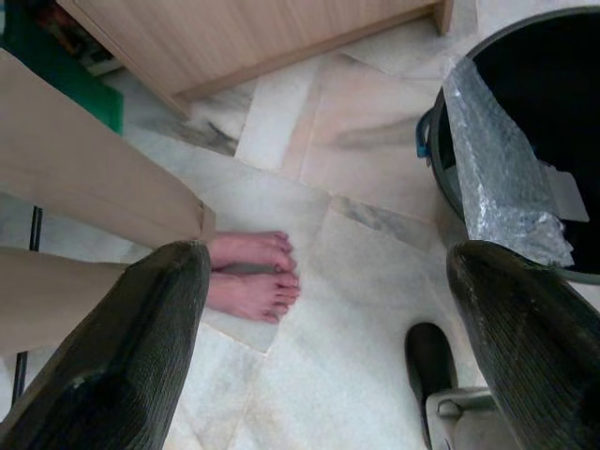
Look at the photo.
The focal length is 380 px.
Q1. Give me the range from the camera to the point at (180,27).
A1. Roughly 61.0 centimetres

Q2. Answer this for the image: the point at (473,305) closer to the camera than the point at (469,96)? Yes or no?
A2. Yes

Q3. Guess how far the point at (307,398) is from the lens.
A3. Roughly 62.9 centimetres

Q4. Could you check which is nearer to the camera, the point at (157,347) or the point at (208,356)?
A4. The point at (157,347)

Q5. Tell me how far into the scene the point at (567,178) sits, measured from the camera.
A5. Roughly 58.8 centimetres

